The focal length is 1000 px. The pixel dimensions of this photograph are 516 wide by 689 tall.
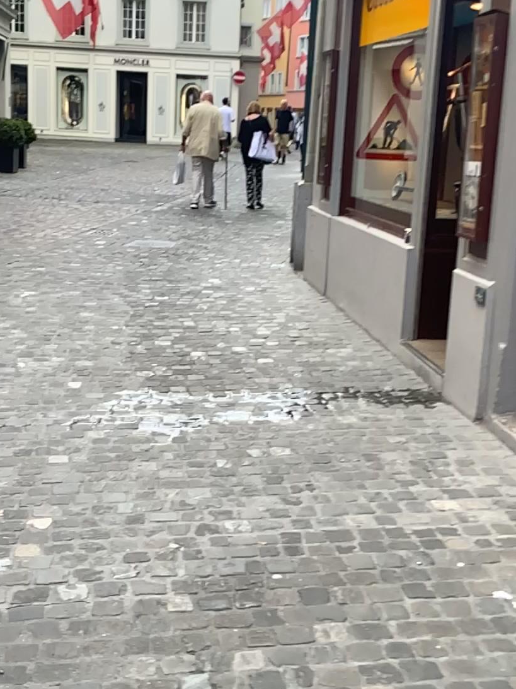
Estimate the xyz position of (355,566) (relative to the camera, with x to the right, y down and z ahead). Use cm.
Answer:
(31, 70, 320)

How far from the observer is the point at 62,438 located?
428cm

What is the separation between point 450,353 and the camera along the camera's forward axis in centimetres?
484

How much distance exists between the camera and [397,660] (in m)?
2.65

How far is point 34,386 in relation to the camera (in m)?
4.95

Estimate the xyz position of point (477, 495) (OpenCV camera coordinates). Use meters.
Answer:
(0.82, 0.56, 3.77)

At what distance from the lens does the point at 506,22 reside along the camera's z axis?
442 centimetres

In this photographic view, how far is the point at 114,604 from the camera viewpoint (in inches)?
115

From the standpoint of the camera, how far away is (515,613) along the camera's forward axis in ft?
9.54

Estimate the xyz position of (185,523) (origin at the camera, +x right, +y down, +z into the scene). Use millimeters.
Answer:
(-253, 622, 3499)

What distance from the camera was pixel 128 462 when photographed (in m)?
4.04

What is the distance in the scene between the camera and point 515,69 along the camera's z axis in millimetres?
4311
